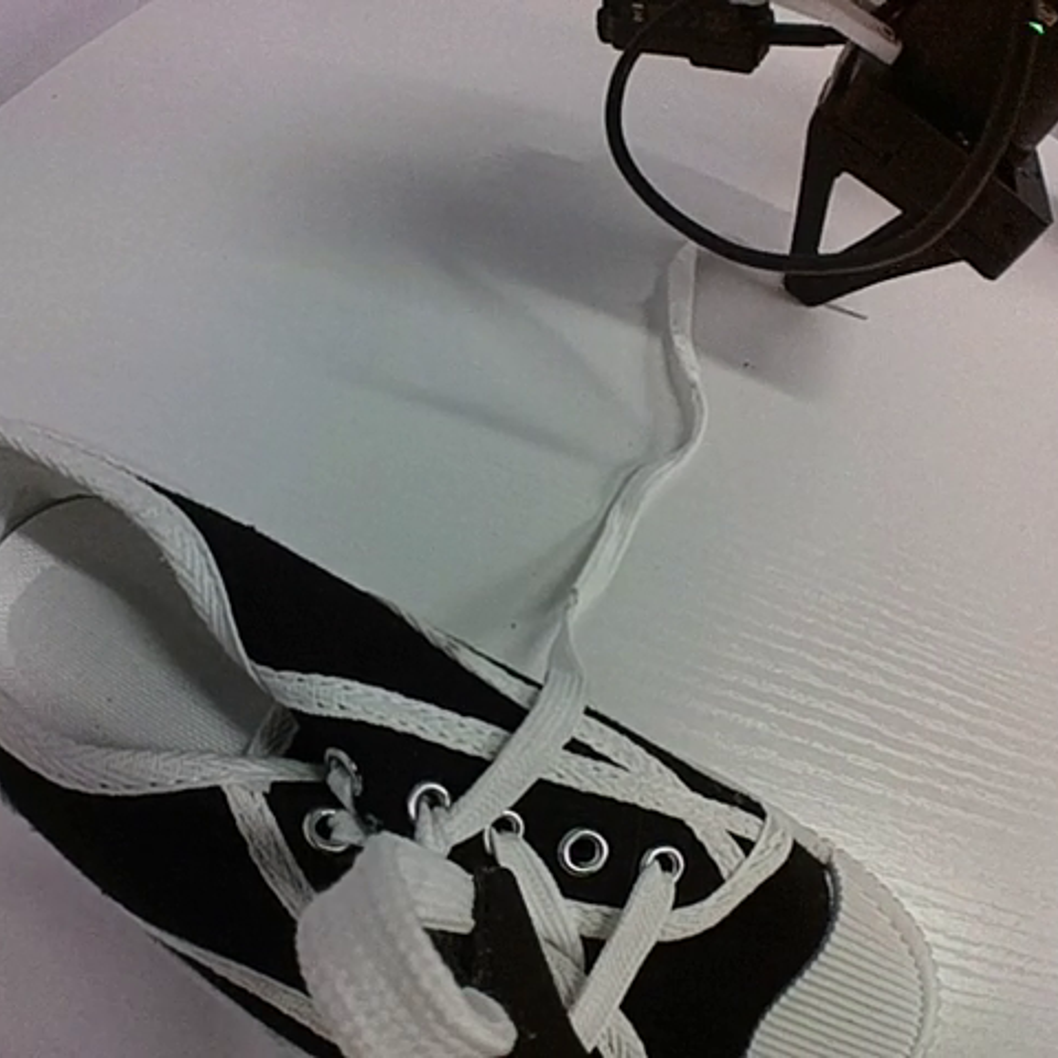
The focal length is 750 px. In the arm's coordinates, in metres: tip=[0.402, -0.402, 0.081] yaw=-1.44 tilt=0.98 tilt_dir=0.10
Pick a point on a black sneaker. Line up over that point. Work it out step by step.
Black sneaker: at (283, 770)
Spot straight below the gripper: (451, 911)
Gap right in the picture ≈ -0.030 m
Gap up in the picture ≈ 0.020 m
Picture right, in the arm's axes = (cos(yaw), sin(yaw)) = (cos(-1.44), sin(-1.44)) = (0.130, -0.991)
Picture up, in the arm's axes = (-sin(yaw), cos(yaw)) = (0.991, 0.130)
Move = gap right * picture right + gap up * picture up = -0.030 * (0.130, -0.991) + 0.020 * (0.991, 0.130) = (0.016, 0.032) m
Goal = tip + move = (0.402, -0.402) + (0.016, 0.032) = (0.418, -0.370) m
Distance to move = sqrt(0.016^2 + 0.032^2) = 0.036 m
Lined up to begin with (within 0.02 m)? 0.036 >= 0.02, so no
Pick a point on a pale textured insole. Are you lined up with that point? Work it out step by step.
Pale textured insole: at (78, 618)
Spot straight below the gripper: (451, 911)
Gap right in the picture ≈ -0.085 m
Gap up in the picture ≈ 0.054 m
Picture right, in the arm's axes = (cos(yaw), sin(yaw)) = (cos(-1.44), sin(-1.44)) = (0.130, -0.991)
Picture up, in the arm's axes = (-sin(yaw), cos(yaw)) = (0.991, 0.130)
Move = gap right * picture right + gap up * picture up = -0.085 * (0.130, -0.991) + 0.054 * (0.991, 0.130) = (0.042, 0.091) m
Goal = tip + move = (0.402, -0.402) + (0.042, 0.091) = (0.444, -0.311) m
Distance to move = sqrt(0.042^2 + 0.091^2) = 0.100 m
Lined up (within 0.02 m)? 0.100 >= 0.02, so no
